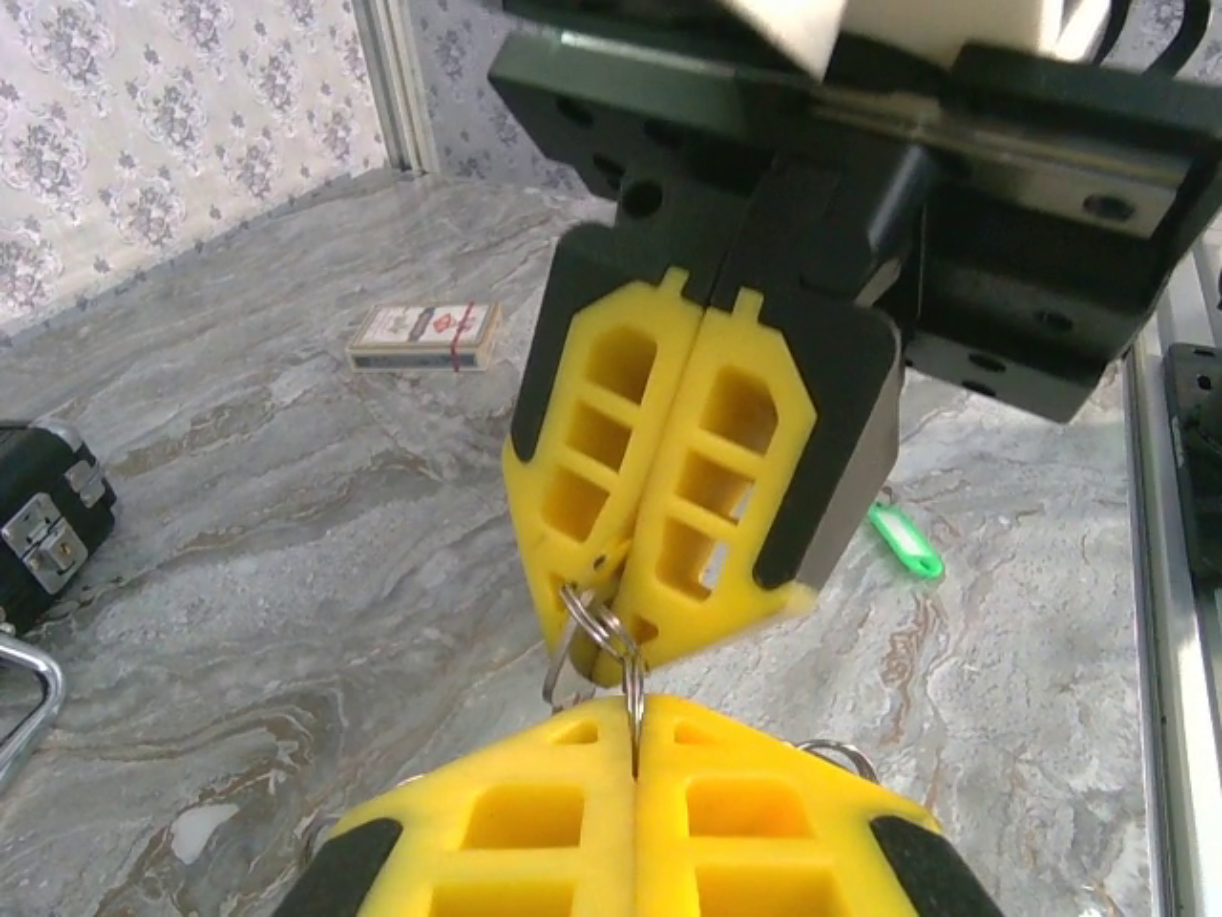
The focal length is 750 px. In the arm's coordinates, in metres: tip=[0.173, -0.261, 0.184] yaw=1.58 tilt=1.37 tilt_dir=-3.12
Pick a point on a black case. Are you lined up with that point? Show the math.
Black case: at (58, 497)
Going straight down, the gripper lands: below the picture
Gap right in the picture: about -0.261 m
Gap up in the picture: about 0.198 m
Picture right, in the arm's axes = (cos(yaw), sin(yaw)) = (cos(1.58), sin(1.58)) = (-0.009, 1.000)
Picture up, in the arm's axes = (-sin(yaw), cos(yaw)) = (-1.000, -0.009)
Move = gap right * picture right + gap up * picture up = -0.261 * (-0.009, 1.000) + 0.198 * (-1.000, -0.009) = (-0.196, -0.263) m
Goal = tip + move = (0.173, -0.261) + (-0.196, -0.263) = (-0.023, -0.524) m
Distance to move = sqrt((-0.196)^2 + (-0.263)^2) = 0.328 m
Lined up (within 0.02 m)? 0.328 >= 0.02, so no
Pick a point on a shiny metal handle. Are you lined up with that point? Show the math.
Shiny metal handle: at (23, 650)
Going straight down, the gripper lands: below the picture
Gap right in the picture: about -0.245 m
Gap up in the picture: about 0.131 m
Picture right, in the arm's axes = (cos(yaw), sin(yaw)) = (cos(1.58), sin(1.58)) = (-0.009, 1.000)
Picture up, in the arm's axes = (-sin(yaw), cos(yaw)) = (-1.000, -0.009)
Move = gap right * picture right + gap up * picture up = -0.245 * (-0.009, 1.000) + 0.131 * (-1.000, -0.009) = (-0.129, -0.246) m
Goal = tip + move = (0.173, -0.261) + (-0.129, -0.246) = (0.044, -0.507) m
Distance to move = sqrt((-0.129)^2 + (-0.246)^2) = 0.278 m
Lined up (within 0.02 m)? 0.278 >= 0.02, so no
